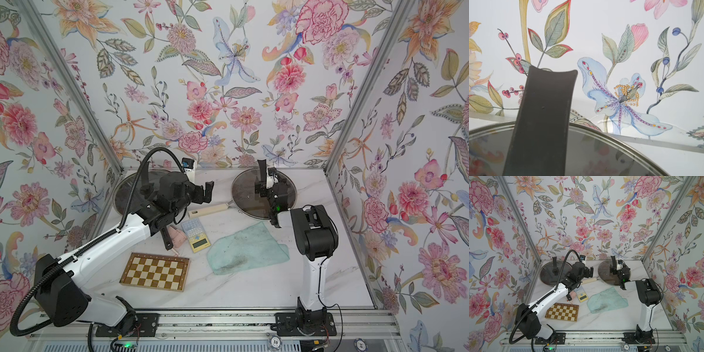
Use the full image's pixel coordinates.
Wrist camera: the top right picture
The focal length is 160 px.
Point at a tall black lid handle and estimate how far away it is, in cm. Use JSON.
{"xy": [539, 141], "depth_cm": 8.6}
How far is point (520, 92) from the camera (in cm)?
35.2
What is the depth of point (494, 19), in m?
0.291
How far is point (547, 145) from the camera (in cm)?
8.5
